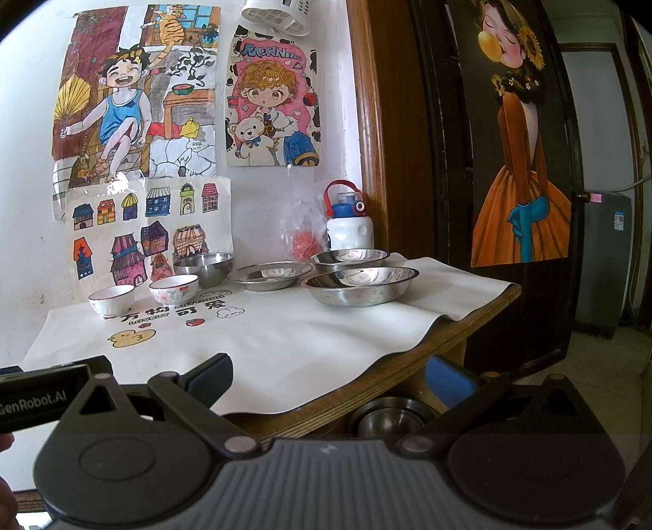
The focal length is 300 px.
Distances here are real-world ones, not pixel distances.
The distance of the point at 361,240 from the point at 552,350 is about 119.2 centimeters.
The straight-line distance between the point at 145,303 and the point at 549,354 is 158.2 centimeters.
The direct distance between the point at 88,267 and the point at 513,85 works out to 139.9 centimeters.
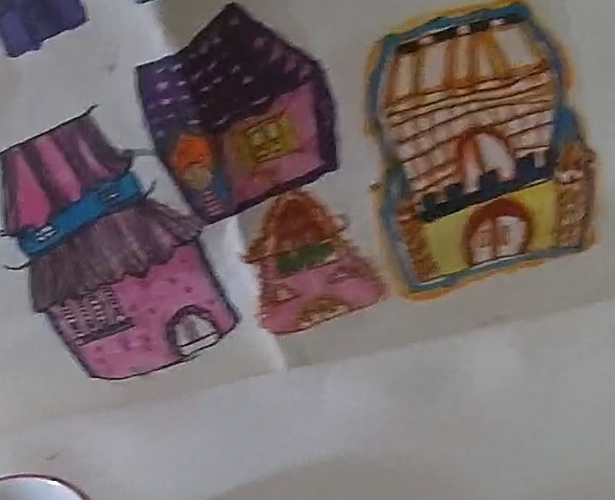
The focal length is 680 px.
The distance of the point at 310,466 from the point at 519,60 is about 15.7 centimeters.
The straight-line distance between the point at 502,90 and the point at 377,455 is 13.1 centimeters.
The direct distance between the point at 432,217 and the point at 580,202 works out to 5.7 centimeters.
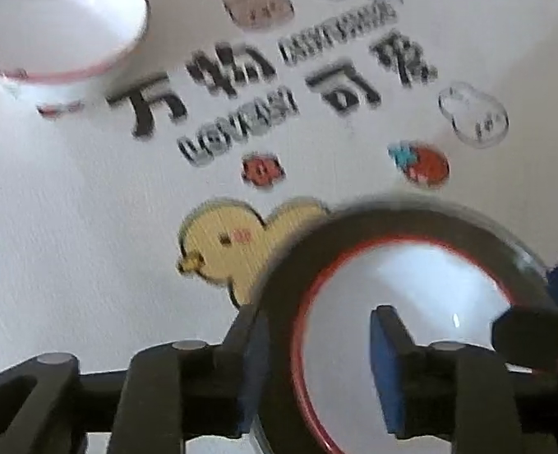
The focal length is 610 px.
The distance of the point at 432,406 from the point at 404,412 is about 0.5 centimeters.
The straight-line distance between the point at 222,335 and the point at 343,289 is 6.2 centimeters.
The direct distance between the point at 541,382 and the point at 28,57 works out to 26.7 centimeters.
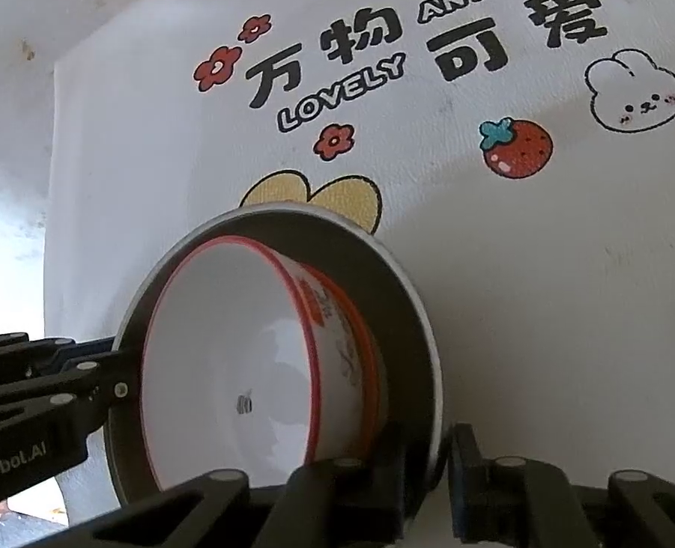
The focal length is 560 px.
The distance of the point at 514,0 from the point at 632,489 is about 22.3 centimeters.
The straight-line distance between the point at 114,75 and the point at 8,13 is 12.8 centimeters.
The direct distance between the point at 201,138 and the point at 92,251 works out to 9.1 centimeters.
